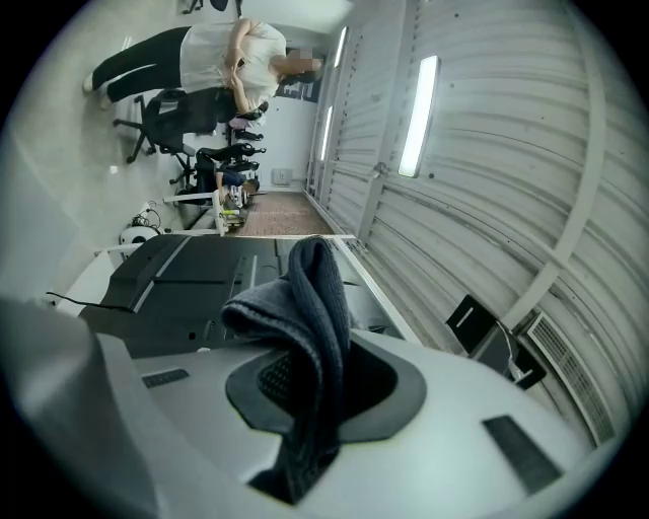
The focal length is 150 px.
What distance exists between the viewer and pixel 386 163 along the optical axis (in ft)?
5.806

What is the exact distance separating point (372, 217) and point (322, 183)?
2119 mm

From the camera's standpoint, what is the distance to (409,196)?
1.584m

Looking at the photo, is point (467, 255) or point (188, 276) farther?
point (467, 255)

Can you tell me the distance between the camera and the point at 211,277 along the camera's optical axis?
31.0 centimetres

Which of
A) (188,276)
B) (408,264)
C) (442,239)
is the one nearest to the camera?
(188,276)

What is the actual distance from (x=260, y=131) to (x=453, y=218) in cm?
523.7

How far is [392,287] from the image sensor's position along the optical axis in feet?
5.547

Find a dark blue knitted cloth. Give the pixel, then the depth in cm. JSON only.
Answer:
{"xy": [310, 299], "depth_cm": 7.4}

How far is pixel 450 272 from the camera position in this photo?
117.7 centimetres

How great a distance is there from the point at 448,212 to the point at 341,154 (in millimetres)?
2792

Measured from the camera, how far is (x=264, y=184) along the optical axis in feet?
15.024

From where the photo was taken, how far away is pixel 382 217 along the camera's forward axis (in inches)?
80.37

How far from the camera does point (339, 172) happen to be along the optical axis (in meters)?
3.256

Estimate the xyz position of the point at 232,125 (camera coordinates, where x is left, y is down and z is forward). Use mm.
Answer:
(1958, -2688, 2276)

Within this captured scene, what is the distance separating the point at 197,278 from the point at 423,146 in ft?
5.061

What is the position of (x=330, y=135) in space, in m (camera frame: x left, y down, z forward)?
(-0.050, -2.750, 2.977)
